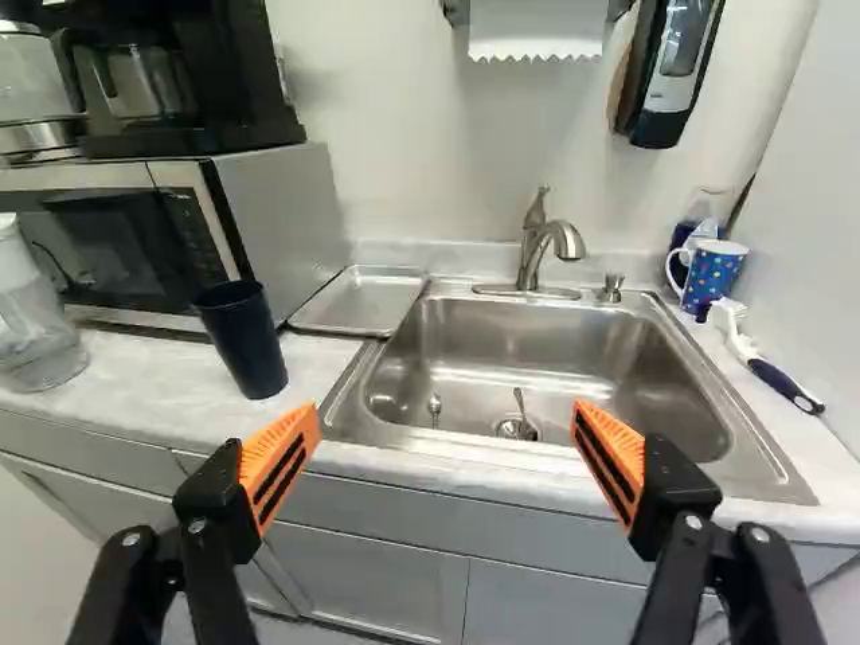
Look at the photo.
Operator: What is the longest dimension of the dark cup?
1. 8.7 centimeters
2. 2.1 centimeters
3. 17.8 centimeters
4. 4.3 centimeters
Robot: 3. 17.8 centimeters
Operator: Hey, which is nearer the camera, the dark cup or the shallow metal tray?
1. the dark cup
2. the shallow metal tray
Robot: 1. the dark cup
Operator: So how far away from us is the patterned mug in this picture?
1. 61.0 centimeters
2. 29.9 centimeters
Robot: 1. 61.0 centimeters
